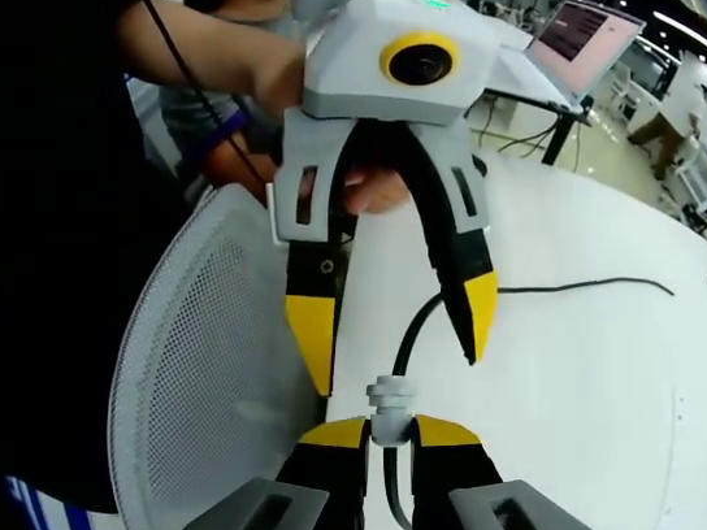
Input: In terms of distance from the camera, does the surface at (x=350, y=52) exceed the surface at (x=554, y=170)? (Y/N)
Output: N
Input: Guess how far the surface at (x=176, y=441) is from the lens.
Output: 167 millimeters
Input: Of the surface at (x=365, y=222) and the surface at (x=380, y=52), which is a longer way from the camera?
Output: the surface at (x=365, y=222)
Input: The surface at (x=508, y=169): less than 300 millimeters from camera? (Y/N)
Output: N
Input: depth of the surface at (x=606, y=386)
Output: 222 millimeters
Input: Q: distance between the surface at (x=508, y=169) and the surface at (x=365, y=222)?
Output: 291 millimeters
